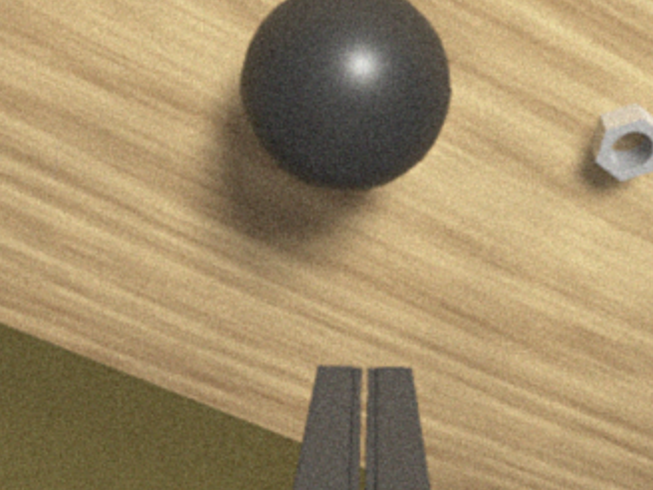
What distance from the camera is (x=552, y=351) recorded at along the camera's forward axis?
330 mm

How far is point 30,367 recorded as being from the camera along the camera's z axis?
1473mm

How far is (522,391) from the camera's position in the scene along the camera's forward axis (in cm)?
34.3

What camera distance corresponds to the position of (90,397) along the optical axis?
1.506 m

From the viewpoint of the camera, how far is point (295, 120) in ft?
0.715

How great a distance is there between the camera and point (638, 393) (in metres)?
0.340

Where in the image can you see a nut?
(638, 156)

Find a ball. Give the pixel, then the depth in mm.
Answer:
(345, 86), 212 mm

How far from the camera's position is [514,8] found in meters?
0.253

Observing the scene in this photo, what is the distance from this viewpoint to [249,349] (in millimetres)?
339
